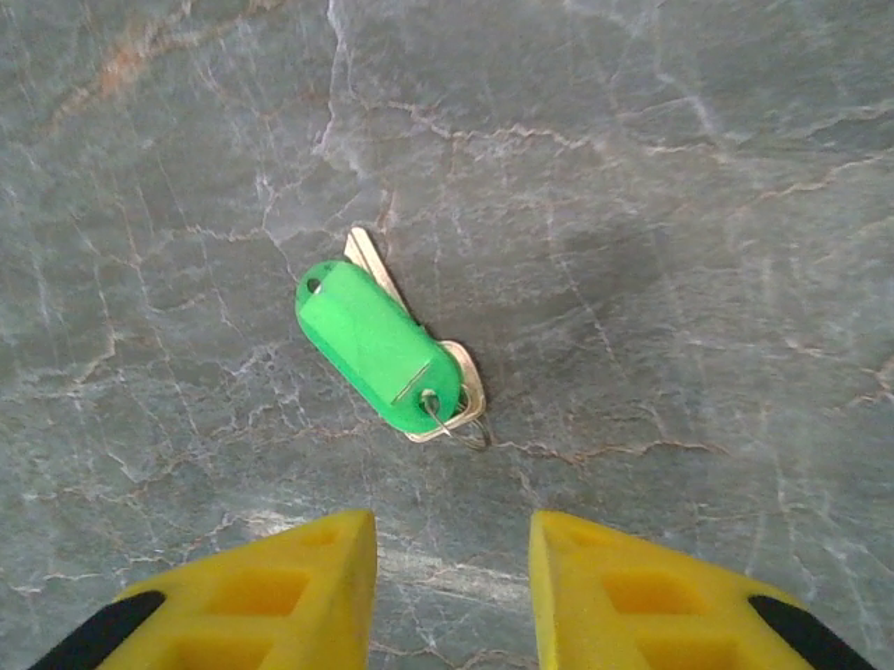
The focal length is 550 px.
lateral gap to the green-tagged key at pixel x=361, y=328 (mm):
left 22
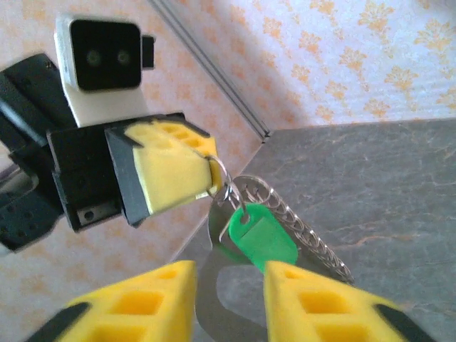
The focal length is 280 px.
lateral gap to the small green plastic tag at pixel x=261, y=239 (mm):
right 15
